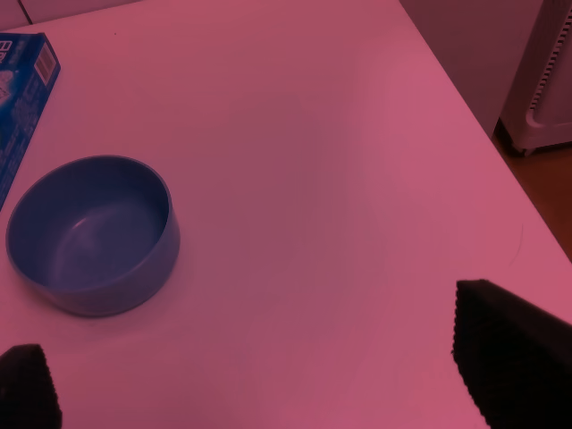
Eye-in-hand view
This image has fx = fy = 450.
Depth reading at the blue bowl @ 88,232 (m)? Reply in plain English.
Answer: The blue bowl @ 88,232 has a depth from the camera of 0.394 m.
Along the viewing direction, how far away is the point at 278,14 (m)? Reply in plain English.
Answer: The point at 278,14 appears at a camera distance of 0.568 m.
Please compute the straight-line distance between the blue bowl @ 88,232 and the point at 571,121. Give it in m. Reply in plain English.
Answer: The 3D distance between the blue bowl @ 88,232 and the point at 571,121 comes to 1.245 m.
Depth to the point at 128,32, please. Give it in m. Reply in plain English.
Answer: The point at 128,32 sits 0.558 m from the camera.
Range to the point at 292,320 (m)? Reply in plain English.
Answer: As far as I can tell, the point at 292,320 is 0.351 m from the camera.
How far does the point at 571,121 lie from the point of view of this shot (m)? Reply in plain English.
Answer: Looking through the camera, the point at 571,121 is about 1.192 m away.
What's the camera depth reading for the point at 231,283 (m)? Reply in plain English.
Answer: In this image, the depth of the point at 231,283 is roughly 0.369 m.
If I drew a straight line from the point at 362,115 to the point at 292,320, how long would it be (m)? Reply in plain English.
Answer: Measured point to point, the point at 362,115 and the point at 292,320 are 0.232 m apart.
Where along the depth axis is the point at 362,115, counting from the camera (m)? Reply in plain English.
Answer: The scene depth at the point at 362,115 is 0.471 m.
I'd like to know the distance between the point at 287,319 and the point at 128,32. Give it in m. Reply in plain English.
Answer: The distance of the point at 287,319 from the point at 128,32 is about 0.414 m.
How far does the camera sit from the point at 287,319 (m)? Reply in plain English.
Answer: Along the camera's viewing axis, the point at 287,319 is 0.352 m out.
